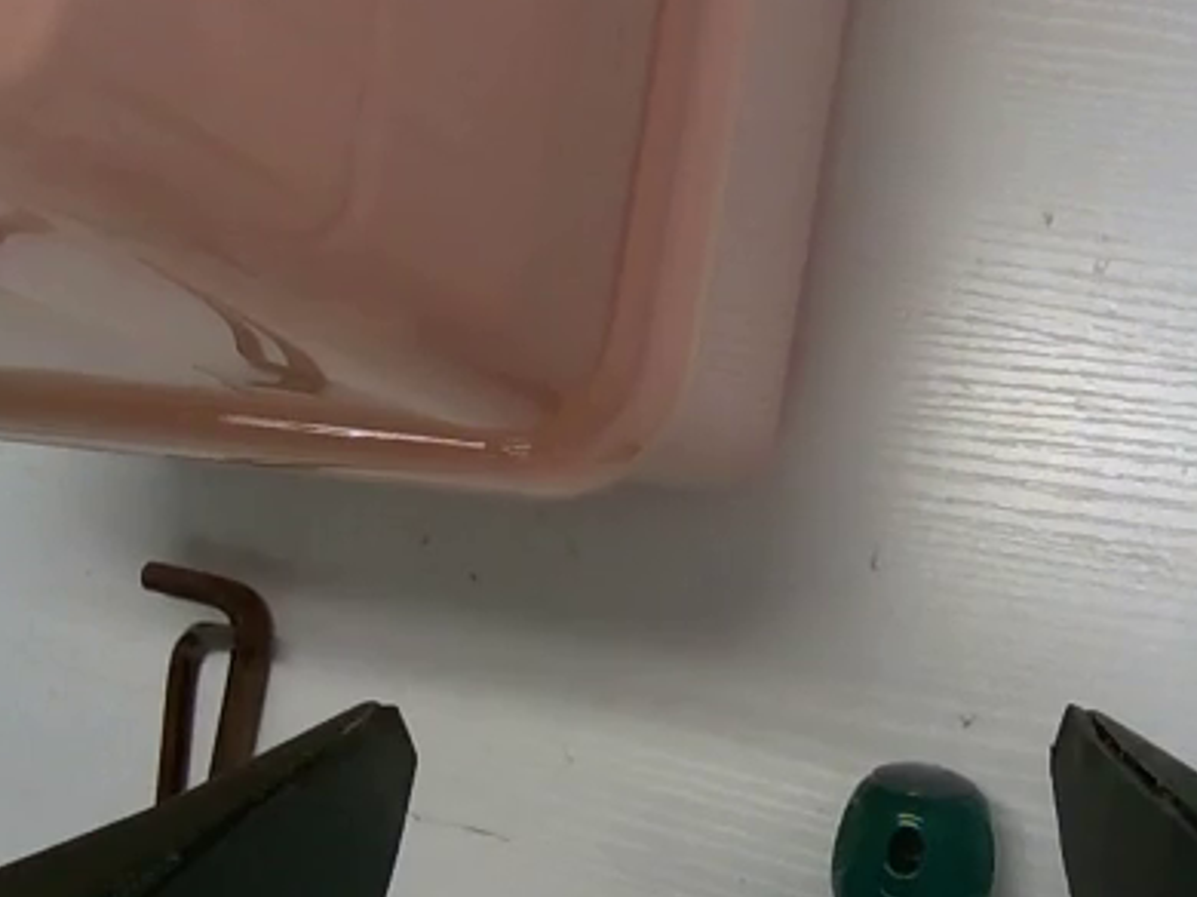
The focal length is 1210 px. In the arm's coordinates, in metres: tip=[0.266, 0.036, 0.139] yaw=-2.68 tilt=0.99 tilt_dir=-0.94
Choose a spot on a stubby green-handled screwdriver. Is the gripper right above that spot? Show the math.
Stubby green-handled screwdriver: pixel (913, 846)
Spot straight below the gripper: (901, 724)
Error right in the image ≈ 0.007 m
Error up in the image ≈ -0.024 m
Image right, in the arm's axes = (cos(yaw), sin(yaw)) = (cos(-2.68), sin(-2.68)) = (-0.895, -0.445)
Image up, in the arm's axes = (-sin(yaw), cos(yaw)) = (0.445, -0.895)
Move = error right · image right + error up · image up = 0.007 · (-0.895, -0.445) + (-0.024) · (0.445, -0.895) = (-0.017, 0.018) m
Goal = tip + move = (0.266, 0.036) + (-0.017, 0.018) = (0.249, 0.054) m
Length of the move = √((-0.017)² + 0.018²) = 0.025 m
Lined up (within 0.02 m)? 0.025 ≥ 0.02, so no
